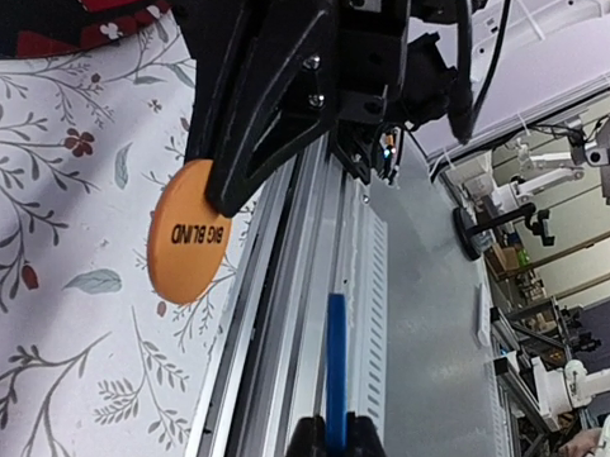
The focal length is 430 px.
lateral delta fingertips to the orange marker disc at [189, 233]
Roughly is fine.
left: 5 cm
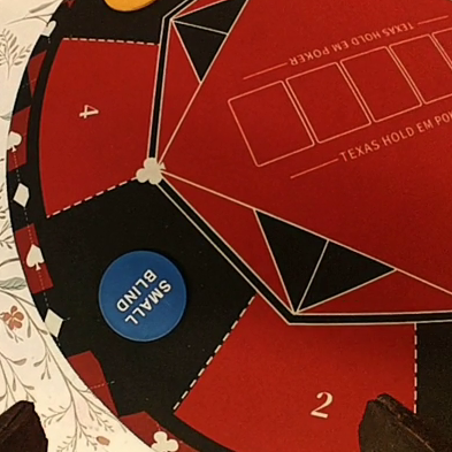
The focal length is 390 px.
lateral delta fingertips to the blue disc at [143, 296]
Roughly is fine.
left: 3 cm
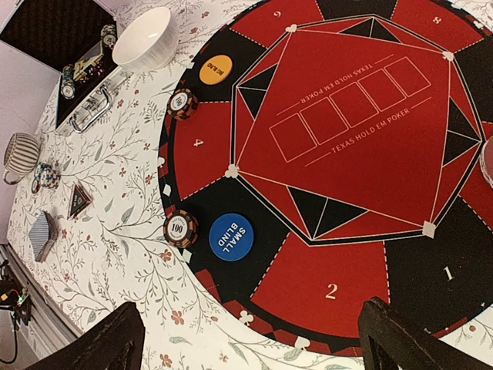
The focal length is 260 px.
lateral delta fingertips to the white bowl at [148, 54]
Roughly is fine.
left: 14 cm
